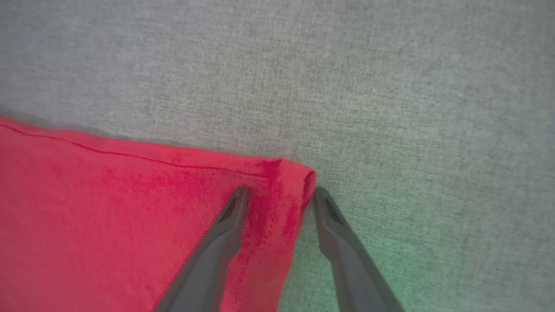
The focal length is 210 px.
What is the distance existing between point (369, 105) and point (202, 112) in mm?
74

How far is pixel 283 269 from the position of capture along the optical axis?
0.305 ft

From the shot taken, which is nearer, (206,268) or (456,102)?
(206,268)

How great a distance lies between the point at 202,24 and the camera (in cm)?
9.9

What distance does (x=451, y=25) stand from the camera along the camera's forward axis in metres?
0.090

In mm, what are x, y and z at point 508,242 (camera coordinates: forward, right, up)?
(87, 101, -37)

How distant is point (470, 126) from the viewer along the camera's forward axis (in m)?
0.088

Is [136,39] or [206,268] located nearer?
[206,268]

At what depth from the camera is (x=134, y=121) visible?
10.1 cm

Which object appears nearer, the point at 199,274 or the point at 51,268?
the point at 199,274

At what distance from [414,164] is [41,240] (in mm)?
187

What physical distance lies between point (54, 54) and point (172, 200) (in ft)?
0.333

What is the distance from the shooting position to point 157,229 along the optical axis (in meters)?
0.100

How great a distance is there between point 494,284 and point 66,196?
0.206m

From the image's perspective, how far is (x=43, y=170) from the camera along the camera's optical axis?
106 mm

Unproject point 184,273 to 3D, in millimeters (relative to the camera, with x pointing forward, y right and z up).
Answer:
(61, -26, -34)

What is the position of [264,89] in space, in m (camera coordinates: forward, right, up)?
(0.095, -0.005, 0.029)

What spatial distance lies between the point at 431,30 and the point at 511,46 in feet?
0.120

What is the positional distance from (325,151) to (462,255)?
0.074 m

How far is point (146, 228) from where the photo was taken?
10.0cm

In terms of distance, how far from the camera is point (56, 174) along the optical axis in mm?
105
